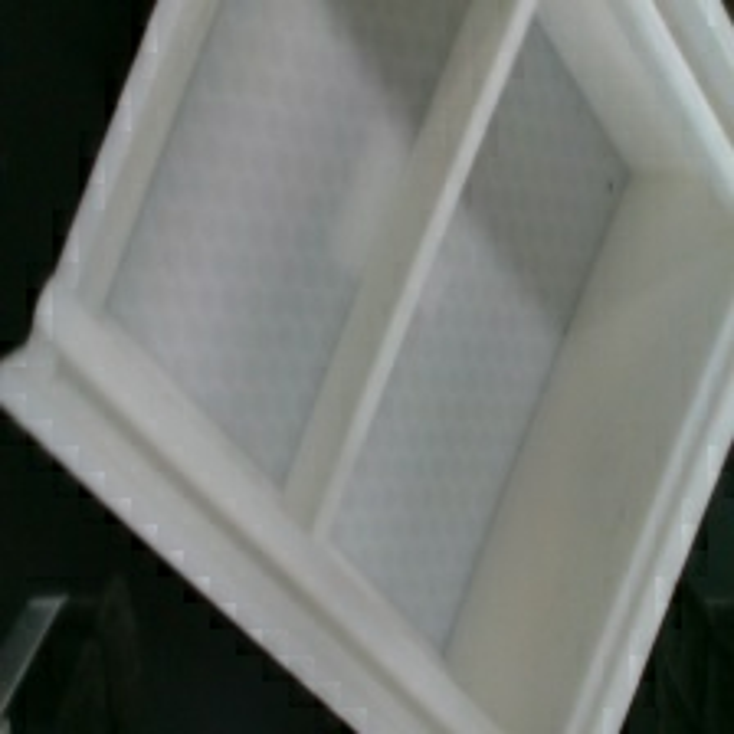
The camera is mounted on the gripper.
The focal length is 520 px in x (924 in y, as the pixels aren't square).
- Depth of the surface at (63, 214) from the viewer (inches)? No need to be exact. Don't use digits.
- six inches
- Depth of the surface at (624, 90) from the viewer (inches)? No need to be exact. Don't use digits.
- six inches
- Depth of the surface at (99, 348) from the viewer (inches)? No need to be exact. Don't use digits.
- four inches
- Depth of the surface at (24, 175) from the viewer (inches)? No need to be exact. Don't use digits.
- five inches
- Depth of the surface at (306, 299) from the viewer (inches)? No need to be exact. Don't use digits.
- six inches
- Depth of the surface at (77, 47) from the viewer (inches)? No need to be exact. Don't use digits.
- five inches
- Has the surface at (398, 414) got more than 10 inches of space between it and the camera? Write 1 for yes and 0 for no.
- 0
